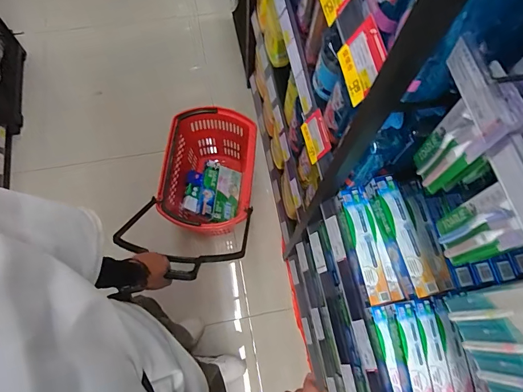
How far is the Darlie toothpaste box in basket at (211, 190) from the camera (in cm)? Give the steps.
Edges: (212, 160), (205, 216)
Physical size ≈ 22.1 cm
Apparent size = √((212 − 205)² + (216 − 160)²) = 56 px
Focal length ≈ 360 px
Distance from the camera = focal length × physical size ÷ apparent size = 360 × 22.1 ÷ 56 = 142.1 cm
